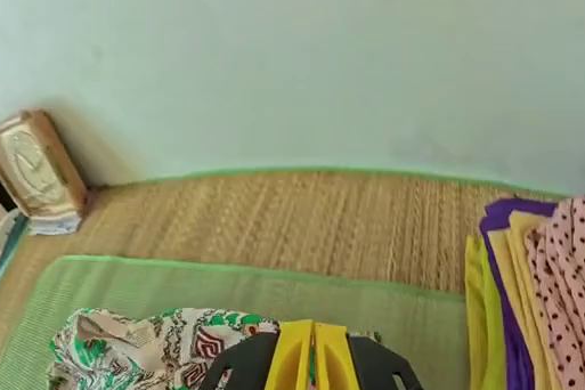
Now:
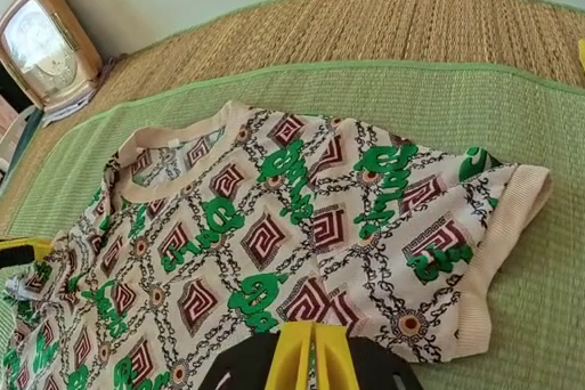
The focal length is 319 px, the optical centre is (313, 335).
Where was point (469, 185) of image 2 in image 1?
out of view
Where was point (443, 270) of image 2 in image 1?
out of view
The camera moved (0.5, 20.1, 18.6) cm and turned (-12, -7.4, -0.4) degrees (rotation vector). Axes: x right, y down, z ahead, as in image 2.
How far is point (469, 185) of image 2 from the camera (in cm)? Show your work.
In image 1: out of view, so can't triangulate
Depth by eye ≈ 19.4 cm
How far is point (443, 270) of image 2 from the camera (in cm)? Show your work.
In image 1: out of view, so can't triangulate
Depth by eye ≈ 19.8 cm
